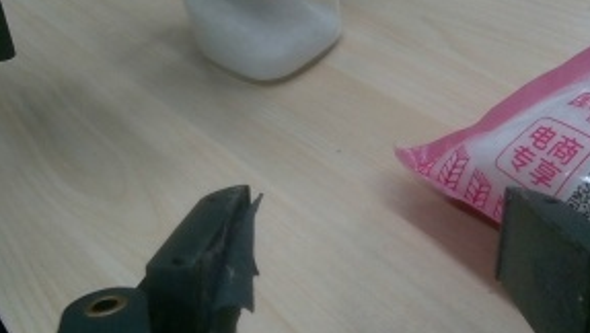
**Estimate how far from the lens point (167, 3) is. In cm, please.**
approximately 33.9 cm

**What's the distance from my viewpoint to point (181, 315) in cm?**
approximately 6.7 cm

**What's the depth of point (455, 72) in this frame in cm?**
approximately 23.8 cm

